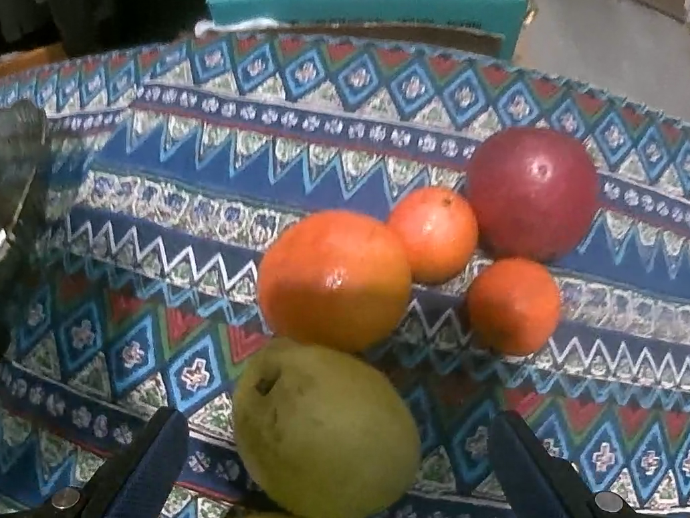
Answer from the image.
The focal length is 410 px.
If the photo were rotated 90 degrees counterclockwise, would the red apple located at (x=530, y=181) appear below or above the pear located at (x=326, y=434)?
above
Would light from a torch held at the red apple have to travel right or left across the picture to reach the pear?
left
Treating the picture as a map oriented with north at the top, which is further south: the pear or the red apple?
the pear
